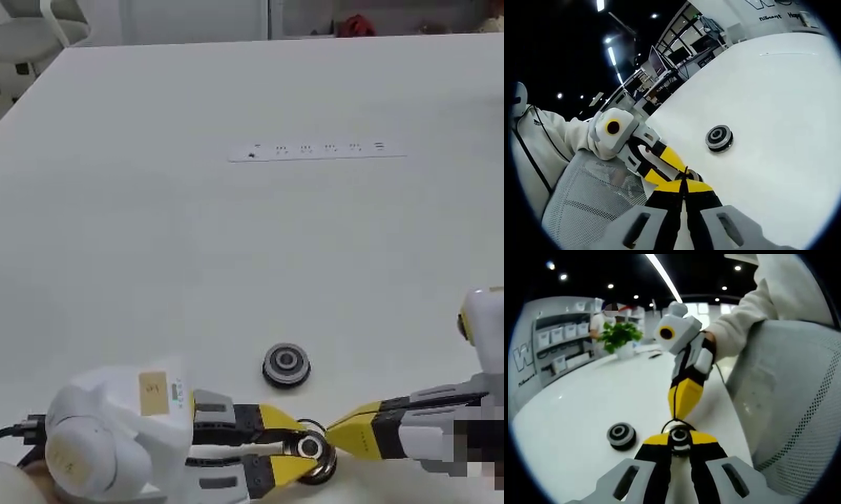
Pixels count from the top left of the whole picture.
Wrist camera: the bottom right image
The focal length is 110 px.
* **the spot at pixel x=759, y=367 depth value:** 189 mm
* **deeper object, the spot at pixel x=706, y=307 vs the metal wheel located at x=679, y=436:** The spot at pixel x=706, y=307
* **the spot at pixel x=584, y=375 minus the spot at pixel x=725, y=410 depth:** 308 mm
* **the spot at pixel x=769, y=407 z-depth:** 139 mm
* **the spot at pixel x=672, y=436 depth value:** 121 mm
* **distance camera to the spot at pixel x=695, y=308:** 4269 mm
